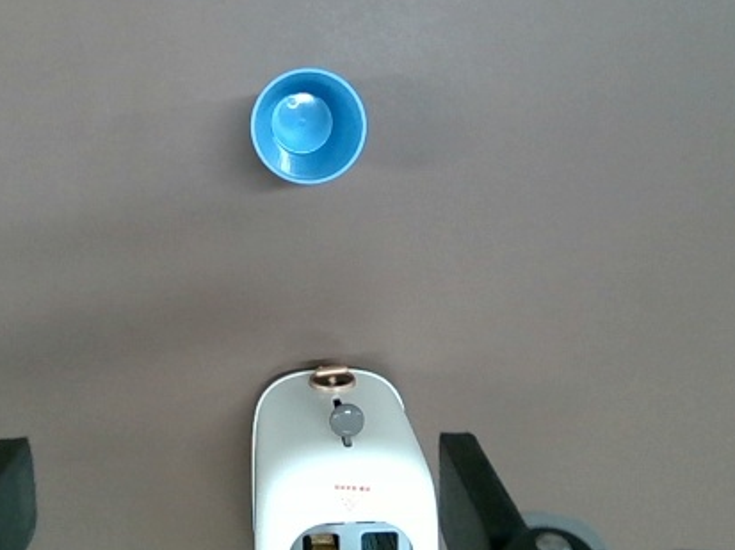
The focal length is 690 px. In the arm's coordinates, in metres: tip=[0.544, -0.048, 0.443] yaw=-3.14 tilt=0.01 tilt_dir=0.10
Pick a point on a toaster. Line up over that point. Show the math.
Toaster: at (344, 490)
Where the gripper would land: (268, 205)
Error right in the image ≈ 0.051 m
Error up in the image ≈ -0.170 m
Image right, in the arm's axes = (cos(yaw), sin(yaw)) = (cos(-3.14), sin(-3.14)) = (-1.000, -0.002)
Image up, in the arm's axes = (-sin(yaw), cos(yaw)) = (0.002, -1.000)
Move = error right * image right + error up * image up = 0.051 * (-1.000, -0.002) + (-0.170) * (0.002, -1.000) = (-0.051, 0.170) m
Goal = tip + move = (0.544, -0.048) + (-0.051, 0.170) = (0.493, 0.122) m
Length of the move = sqrt((-0.051)^2 + 0.170^2) = 0.177 m
Lined up already (within 0.02 m)? 0.177 >= 0.02, so no
